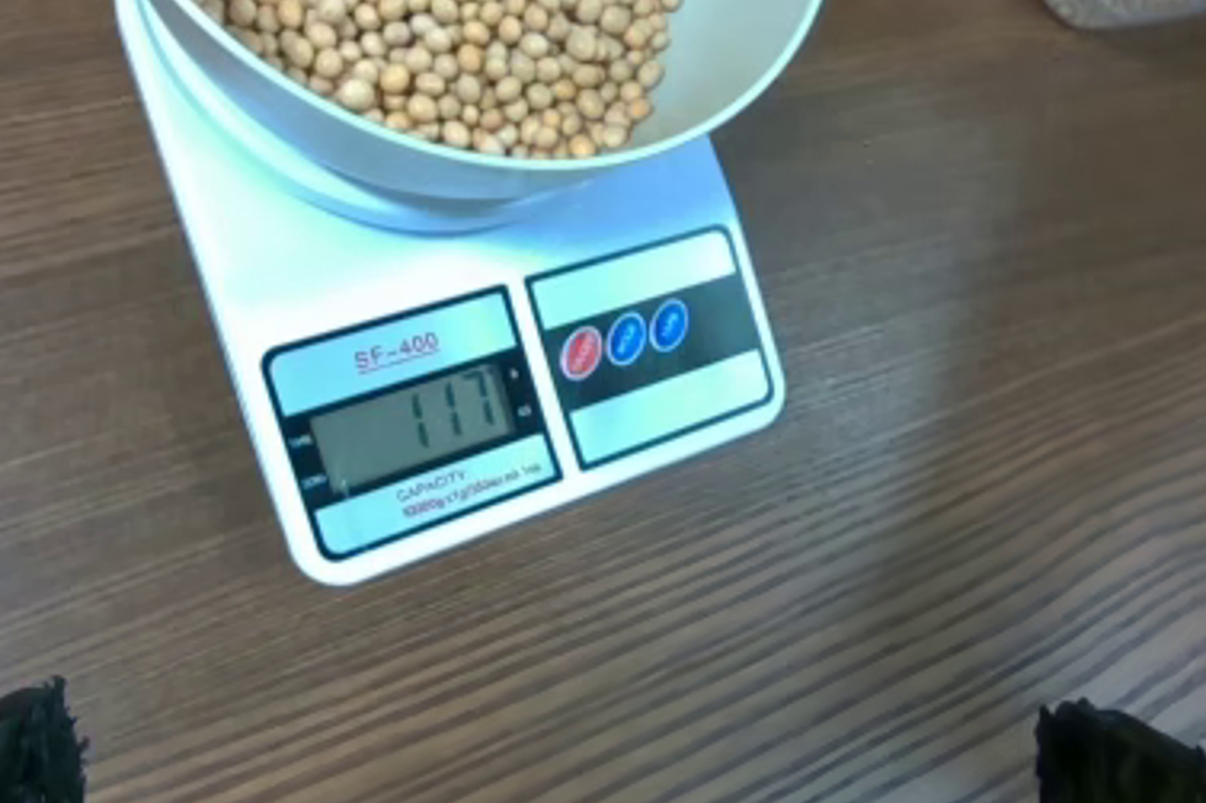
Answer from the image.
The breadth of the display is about 21 mm.
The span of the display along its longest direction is 50 mm.
